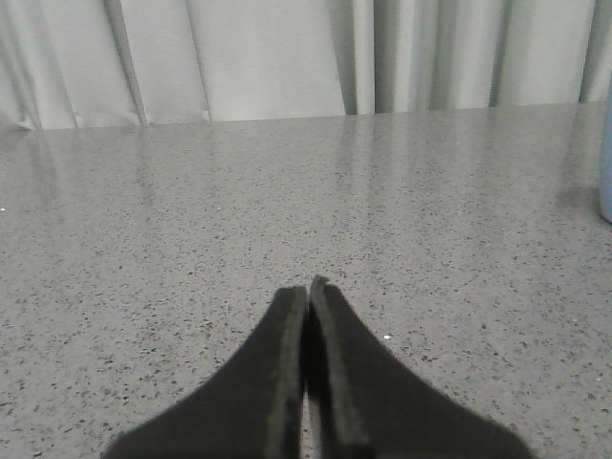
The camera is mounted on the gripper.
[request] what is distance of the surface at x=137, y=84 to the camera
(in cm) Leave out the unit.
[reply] 63.4
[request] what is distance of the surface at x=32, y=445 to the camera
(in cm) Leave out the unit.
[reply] 18.3
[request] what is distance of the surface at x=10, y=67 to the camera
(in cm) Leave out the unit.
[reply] 62.1
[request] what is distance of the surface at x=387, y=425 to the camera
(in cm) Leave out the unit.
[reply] 6.2
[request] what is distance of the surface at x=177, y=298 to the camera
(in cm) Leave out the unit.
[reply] 27.0
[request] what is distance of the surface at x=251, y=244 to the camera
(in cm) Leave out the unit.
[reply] 32.8
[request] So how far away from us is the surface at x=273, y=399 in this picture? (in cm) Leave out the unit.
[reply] 6.7
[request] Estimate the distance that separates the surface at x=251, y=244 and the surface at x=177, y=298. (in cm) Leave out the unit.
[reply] 7.3
